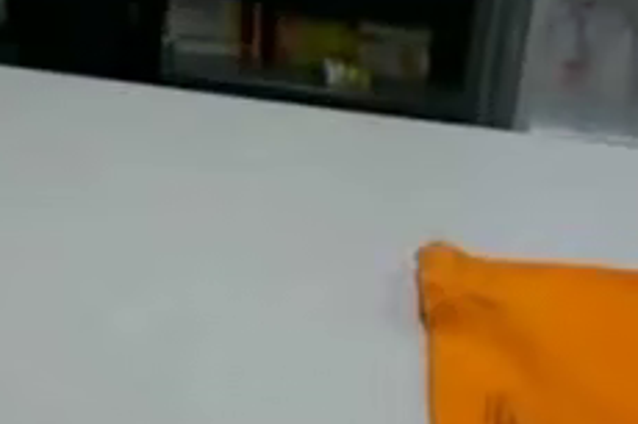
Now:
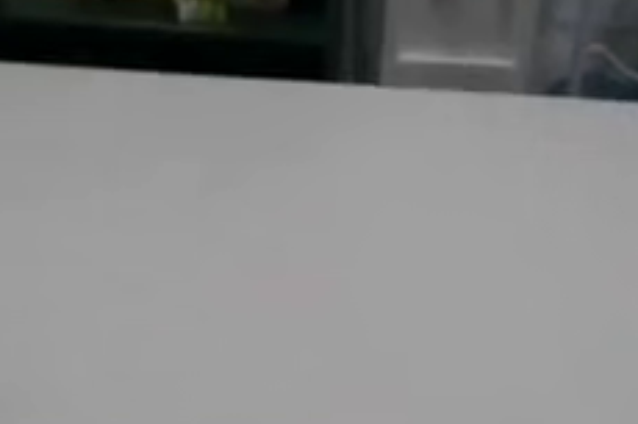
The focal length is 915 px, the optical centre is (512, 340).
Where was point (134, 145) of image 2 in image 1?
[290, 166]
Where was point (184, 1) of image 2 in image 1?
[333, 67]
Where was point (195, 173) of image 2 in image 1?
[343, 193]
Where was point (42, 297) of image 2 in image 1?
[199, 286]
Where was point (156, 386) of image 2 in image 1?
[295, 371]
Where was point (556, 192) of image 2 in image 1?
out of view
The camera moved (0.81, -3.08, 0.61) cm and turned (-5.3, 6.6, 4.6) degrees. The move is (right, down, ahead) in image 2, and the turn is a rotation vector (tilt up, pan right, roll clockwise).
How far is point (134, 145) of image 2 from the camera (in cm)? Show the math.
Same point in image 1: (290, 166)
Lens distortion: small
Without the rotation = (290, 166) rotated by (5.3, -6.6, -4.6) degrees = (151, 92)
Shift in y = 92 - 145 = -53 px
Pixels from centre = 92 - 340 = -248 px
Depth = (focal length × move down - pixels from centre × move ahead) / shift = (915 × (-3.08) - (-248) × 0.61) / (-53) = (-2818.2 - (-151.28)) / (-53) = -2666.92 / (-53) = 50.3 cm
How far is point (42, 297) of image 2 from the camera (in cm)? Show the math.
Same point in image 1: (199, 286)
Lens distortion: small
Without the rotation = (199, 286) rotated by (5.3, -6.6, -4.6) degrees = (65, 227)
Shift in y = 227 - 297 = -70 px
Pixels from centre = 227 - 340 = -113 px
Depth = (focal length × move down - pixels from centre × move ahead) / shift = (915 × (-3.08) - (-113) × 0.61) / (-70) = (-2818.2 - (-68.93)) / (-70) = -2749.27 / (-70) = 39.3 cm
